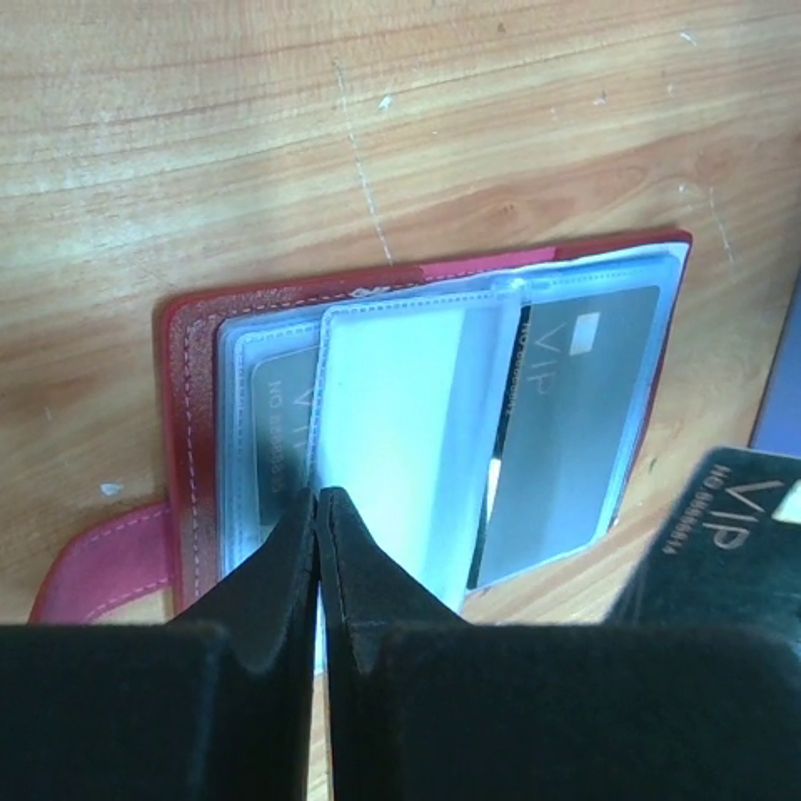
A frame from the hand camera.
Q1. Work out how far the dark VIP card at [780, 521] is from the camera's viewpoint. No need to be exact. Tell me briefly.
A1. The dark VIP card at [780, 521] has a depth from the camera of 17 cm.

Q2. Is the dark VIP card at [780, 521] to the gripper's left or to its right? Tell me briefly.
A2. Relative to my fingers, the dark VIP card at [780, 521] is on my right.

